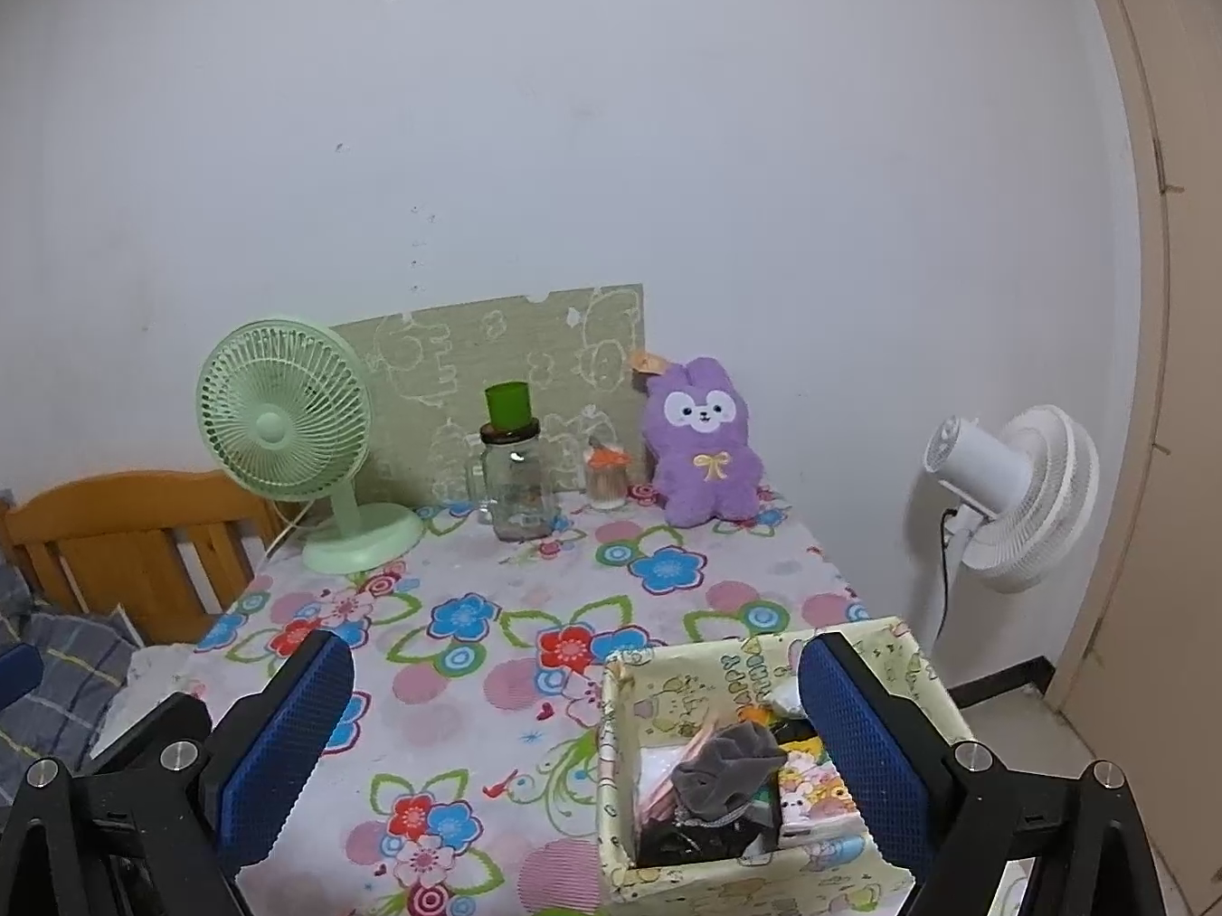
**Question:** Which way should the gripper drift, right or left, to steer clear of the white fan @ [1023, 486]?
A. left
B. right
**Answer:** A. left

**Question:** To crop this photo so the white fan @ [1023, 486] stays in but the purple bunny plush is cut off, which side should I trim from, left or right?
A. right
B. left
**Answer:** B. left

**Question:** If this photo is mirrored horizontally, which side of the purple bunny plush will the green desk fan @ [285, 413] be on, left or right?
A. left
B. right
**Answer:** B. right

